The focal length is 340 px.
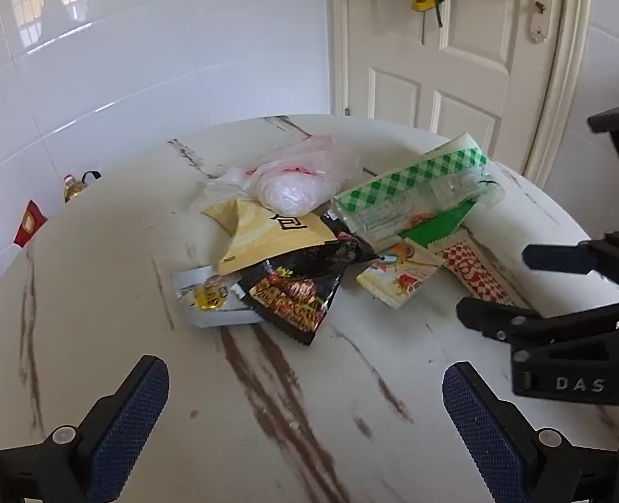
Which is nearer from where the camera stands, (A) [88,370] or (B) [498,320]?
(B) [498,320]

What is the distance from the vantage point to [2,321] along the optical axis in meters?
0.21

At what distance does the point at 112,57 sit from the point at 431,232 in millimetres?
1072

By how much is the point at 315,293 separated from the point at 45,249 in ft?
0.90

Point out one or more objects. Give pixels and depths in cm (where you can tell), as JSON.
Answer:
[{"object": "black snack wrapper", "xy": [297, 292], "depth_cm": 20.5}, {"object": "round white marble table", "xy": [247, 462], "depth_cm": 14.6}, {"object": "white door", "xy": [459, 43], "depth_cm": 82.6}, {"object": "oil bottle", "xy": [76, 186]}, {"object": "clear plastic bag", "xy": [297, 180]}, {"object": "small yellow sachet", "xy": [395, 275], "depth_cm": 20.7}]

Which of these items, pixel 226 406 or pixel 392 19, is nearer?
pixel 226 406

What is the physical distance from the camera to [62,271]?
9.95 inches

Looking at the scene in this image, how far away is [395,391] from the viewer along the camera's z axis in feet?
0.56

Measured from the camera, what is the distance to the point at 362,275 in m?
0.21

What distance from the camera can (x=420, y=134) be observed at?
37.8cm

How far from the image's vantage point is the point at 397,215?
0.26 m

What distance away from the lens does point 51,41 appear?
2.218ft

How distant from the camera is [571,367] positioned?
0.11 m

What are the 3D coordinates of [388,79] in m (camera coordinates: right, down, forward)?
(0.281, -0.612, 1.134)

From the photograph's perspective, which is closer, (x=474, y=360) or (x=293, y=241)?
(x=474, y=360)

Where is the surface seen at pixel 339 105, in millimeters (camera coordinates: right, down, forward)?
(130, -626, 1424)

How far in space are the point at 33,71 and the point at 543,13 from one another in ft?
4.47

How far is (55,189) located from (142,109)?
1.296 feet
